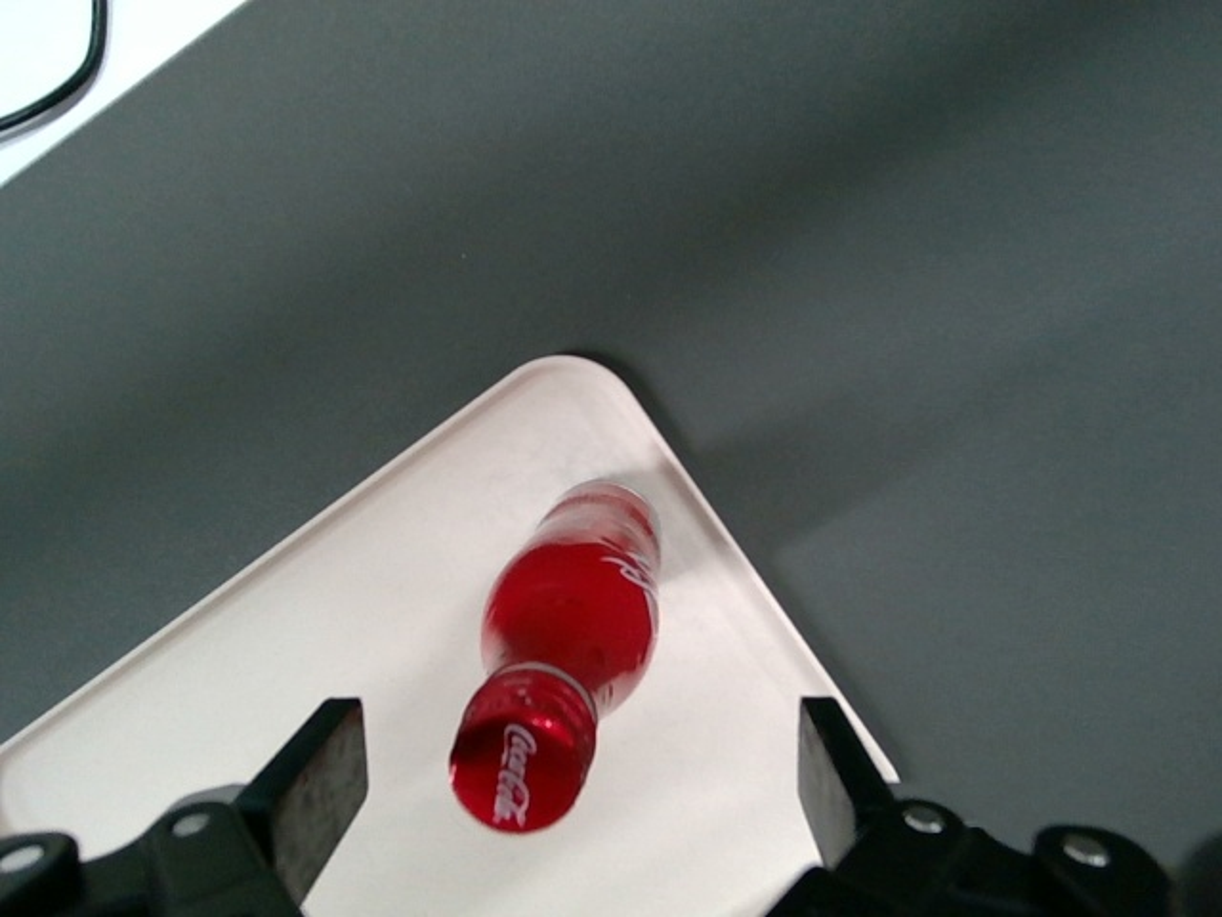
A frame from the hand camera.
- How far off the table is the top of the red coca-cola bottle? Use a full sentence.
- Measured up from the table, the highest point of the red coca-cola bottle is at 0.179 metres.
